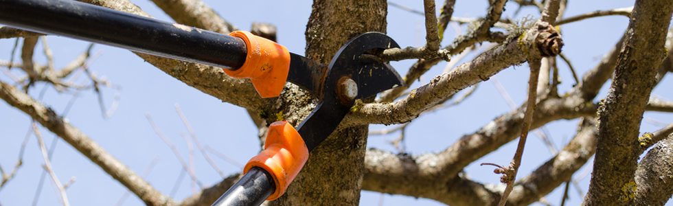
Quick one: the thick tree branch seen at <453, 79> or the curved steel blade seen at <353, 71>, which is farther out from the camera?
curved steel blade
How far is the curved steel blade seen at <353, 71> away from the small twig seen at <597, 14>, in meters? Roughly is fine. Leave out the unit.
0.44
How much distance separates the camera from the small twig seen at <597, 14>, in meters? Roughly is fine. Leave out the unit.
0.78
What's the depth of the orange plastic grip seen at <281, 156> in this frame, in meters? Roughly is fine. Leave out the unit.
0.50
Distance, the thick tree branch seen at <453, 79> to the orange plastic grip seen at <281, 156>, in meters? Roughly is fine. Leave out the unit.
0.18
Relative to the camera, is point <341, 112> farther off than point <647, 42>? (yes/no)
yes
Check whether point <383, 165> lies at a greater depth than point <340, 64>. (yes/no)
yes
